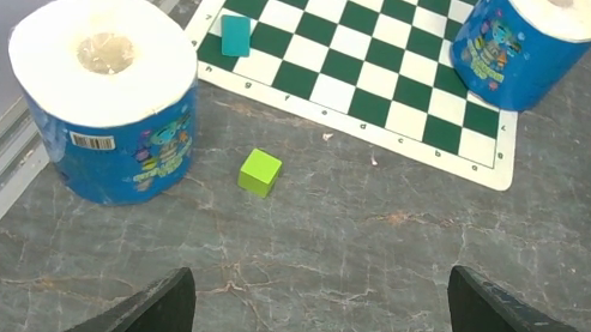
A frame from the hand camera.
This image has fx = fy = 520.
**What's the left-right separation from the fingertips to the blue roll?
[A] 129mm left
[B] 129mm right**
[A] 129mm left

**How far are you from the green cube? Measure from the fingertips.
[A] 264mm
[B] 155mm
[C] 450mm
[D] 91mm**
[A] 264mm

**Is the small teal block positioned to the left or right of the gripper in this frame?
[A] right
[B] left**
[B] left

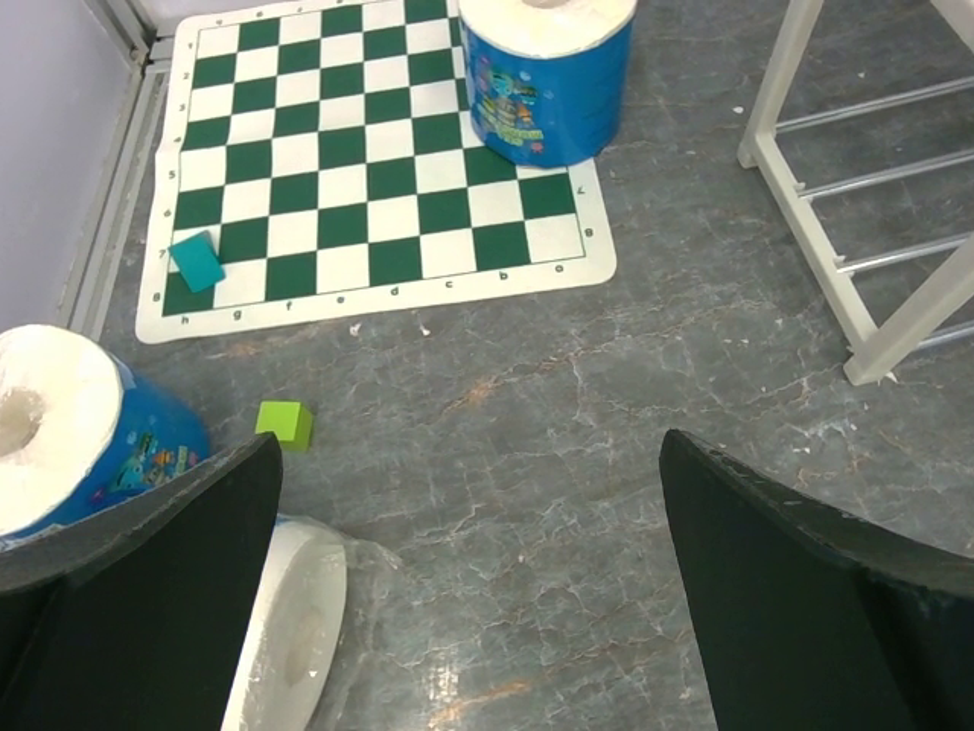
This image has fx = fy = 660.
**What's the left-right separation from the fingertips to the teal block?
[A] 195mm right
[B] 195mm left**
[B] 195mm left

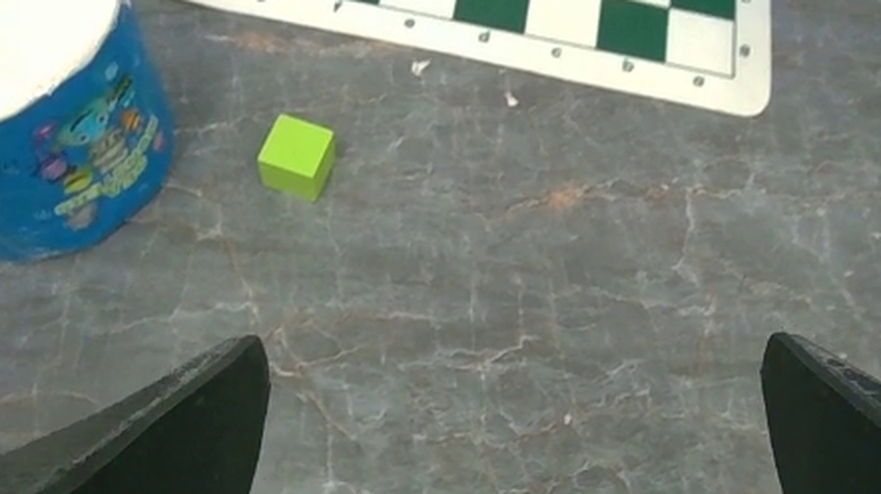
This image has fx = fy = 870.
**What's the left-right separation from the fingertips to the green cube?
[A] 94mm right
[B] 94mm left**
[B] 94mm left

